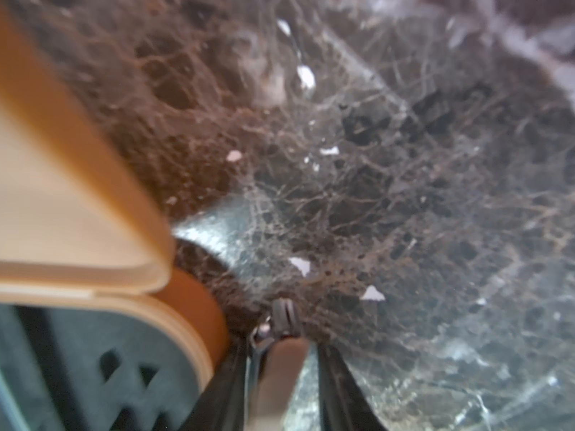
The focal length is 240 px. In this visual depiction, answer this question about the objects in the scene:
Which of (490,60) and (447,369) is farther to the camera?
(447,369)

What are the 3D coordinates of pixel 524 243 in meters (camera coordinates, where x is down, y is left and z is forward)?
(0.009, -0.078, 0.082)

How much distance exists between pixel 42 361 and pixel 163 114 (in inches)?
3.49

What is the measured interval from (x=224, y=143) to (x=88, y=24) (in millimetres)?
45

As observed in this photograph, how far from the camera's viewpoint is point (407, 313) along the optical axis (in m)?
0.09

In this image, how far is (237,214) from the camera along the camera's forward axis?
0.264 ft

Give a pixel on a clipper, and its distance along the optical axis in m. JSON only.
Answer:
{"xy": [276, 373], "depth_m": 0.081}

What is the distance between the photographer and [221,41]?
0.07m

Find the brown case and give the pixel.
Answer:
(31, 186)

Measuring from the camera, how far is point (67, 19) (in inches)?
2.54

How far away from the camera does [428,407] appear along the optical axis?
0.10 meters

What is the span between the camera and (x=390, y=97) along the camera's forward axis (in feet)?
0.23

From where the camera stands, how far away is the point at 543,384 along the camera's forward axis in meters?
0.10

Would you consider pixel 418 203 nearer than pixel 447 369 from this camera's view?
Yes

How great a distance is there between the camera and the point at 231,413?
0.07 metres

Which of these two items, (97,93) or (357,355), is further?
(357,355)

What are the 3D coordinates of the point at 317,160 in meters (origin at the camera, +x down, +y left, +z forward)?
(-0.016, -0.009, 0.075)

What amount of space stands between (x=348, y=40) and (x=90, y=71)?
73mm
